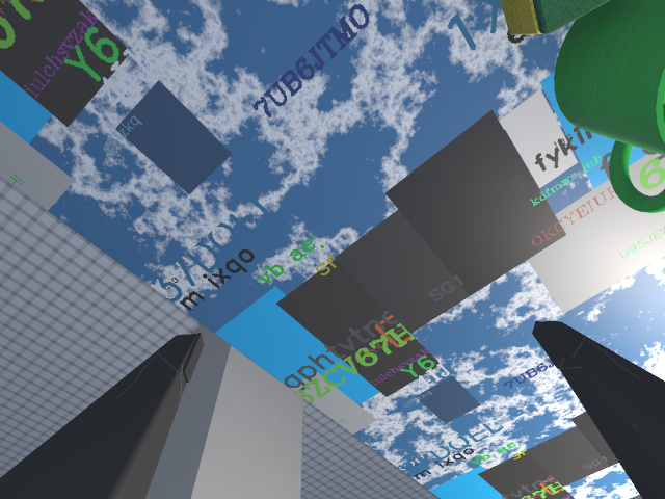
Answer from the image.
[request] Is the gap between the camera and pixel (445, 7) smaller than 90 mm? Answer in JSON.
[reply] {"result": false}
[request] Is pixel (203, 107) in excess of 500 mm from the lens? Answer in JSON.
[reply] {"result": false}
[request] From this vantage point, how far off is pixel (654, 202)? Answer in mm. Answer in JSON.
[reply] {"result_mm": 209}
